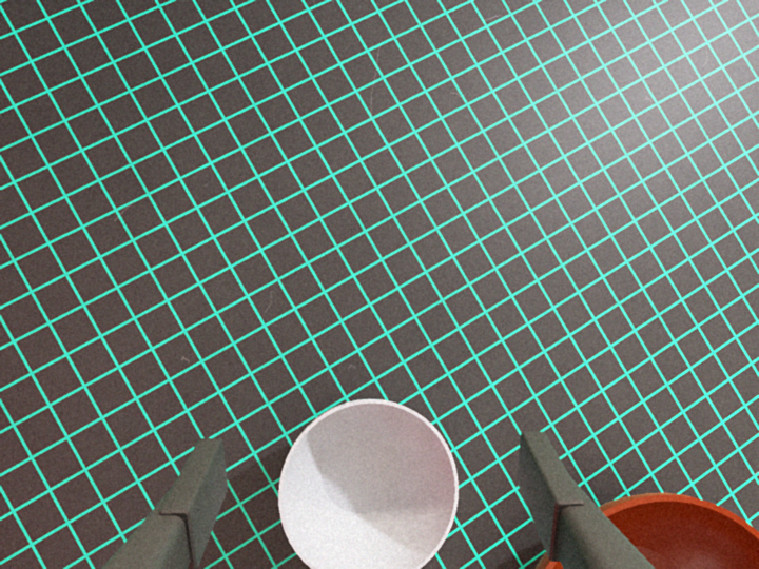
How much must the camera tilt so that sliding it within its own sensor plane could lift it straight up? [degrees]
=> About 80°
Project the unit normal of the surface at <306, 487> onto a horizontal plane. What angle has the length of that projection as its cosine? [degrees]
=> About 38°
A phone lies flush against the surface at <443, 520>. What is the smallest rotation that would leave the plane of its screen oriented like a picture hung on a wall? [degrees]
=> About 8°
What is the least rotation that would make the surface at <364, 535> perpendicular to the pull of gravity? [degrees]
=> About 51°
